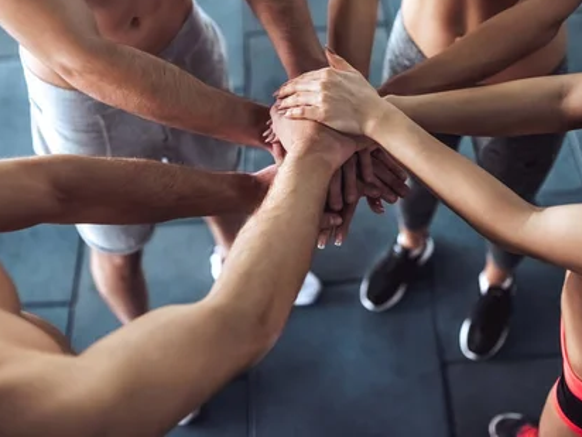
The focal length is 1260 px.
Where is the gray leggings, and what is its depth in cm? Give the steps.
Location: (489, 154)
Edges: (390, 36), (520, 259)
Apparent size = √((520 − 390)² + (259 − 36)²) = 258 px
Real size ≈ 52.3 cm
Depth = focal length × real size ÷ apparent size = 1260 × 52.3 ÷ 258 = 255.4 cm
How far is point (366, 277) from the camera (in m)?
3.00
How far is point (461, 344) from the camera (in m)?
2.90
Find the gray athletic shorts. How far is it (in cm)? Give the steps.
Location: (132, 130)
Edges: (36, 153), (225, 57)
Apparent size = √((225 − 36)² + (153 − 57)²) = 212 px
Real size ≈ 41.3 cm
Depth = focal length × real size ÷ apparent size = 1260 × 41.3 ÷ 212 = 245.5 cm
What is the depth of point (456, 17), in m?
2.46
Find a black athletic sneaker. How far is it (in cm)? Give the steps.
Location: (486, 321)
Edges: (472, 359), (509, 279)
Apparent size = √((509 − 472)² + (359 − 279)²) = 88 px
Real size ≈ 20.2 cm
Depth = focal length × real size ÷ apparent size = 1260 × 20.2 ÷ 88 = 289.2 cm
